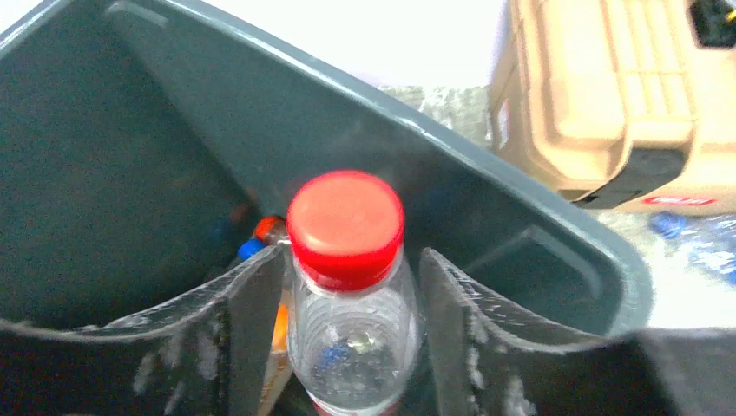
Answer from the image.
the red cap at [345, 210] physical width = 3.6 centimeters.
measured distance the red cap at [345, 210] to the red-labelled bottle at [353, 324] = 4.7 centimeters.
